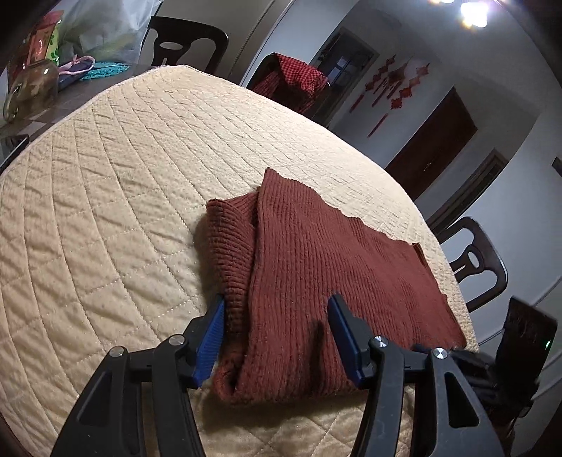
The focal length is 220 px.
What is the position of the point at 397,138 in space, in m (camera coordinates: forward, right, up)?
(1.991, 1.364, 1.185)

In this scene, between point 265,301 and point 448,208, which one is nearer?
point 265,301

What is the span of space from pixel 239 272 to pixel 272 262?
0.077 feet

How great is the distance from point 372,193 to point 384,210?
1.97 inches

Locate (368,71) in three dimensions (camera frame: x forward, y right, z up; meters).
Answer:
(2.332, 1.402, 2.630)

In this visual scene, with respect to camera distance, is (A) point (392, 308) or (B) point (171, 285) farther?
(A) point (392, 308)

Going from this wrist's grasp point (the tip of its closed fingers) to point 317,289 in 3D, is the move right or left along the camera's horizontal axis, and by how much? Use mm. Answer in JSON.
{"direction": "right", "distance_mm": 27}

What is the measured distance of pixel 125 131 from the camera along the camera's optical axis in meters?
0.169

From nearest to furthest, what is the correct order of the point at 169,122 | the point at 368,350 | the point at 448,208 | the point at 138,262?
the point at 368,350 → the point at 138,262 → the point at 169,122 → the point at 448,208

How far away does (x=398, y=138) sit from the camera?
6.494 ft

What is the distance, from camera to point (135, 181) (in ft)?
0.460

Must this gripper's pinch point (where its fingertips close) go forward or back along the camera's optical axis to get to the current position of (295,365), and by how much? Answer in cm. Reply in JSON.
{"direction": "back", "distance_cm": 3.2}

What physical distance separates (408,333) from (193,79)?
0.621 metres

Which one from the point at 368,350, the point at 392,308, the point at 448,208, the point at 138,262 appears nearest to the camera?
the point at 368,350

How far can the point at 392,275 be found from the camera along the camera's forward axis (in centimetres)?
21.0

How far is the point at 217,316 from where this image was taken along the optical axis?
9.6 cm

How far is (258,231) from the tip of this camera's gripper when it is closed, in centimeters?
4.7

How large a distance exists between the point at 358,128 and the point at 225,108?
9.276 feet

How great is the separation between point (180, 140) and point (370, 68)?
3.655 metres

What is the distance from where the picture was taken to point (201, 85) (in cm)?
37.5

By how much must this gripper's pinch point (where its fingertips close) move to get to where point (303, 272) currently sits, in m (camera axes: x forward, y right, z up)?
(0.012, 0.017, 0.015)

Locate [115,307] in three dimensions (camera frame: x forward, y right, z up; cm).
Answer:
(8.5, -8.4, -3.4)

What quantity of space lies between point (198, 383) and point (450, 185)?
3163 millimetres

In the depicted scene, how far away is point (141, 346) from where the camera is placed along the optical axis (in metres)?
0.082

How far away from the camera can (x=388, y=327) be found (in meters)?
0.149

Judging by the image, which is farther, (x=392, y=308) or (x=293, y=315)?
(x=392, y=308)

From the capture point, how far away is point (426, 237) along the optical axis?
47.6 cm
